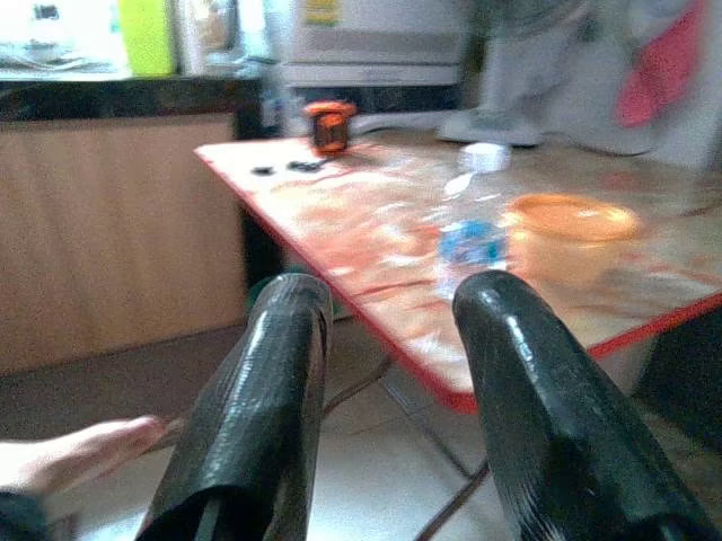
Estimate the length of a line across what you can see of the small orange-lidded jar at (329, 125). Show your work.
True size ≈ 10.3 cm
Edge pixels: (329, 100), (329, 156)
Size in the image = 156 − 100 = 56 px
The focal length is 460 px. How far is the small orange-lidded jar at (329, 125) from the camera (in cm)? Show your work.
Depth = focal length × true size / size in the image = 460 × 10.3 / 56 = 84.6 cm
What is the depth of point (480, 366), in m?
0.092
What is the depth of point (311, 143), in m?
0.884
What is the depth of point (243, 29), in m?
1.277
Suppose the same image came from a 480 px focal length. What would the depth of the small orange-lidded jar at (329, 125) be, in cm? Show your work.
Depth = focal length × true size / size in the image = 480 × 10.3 / 56 = 88.3 cm
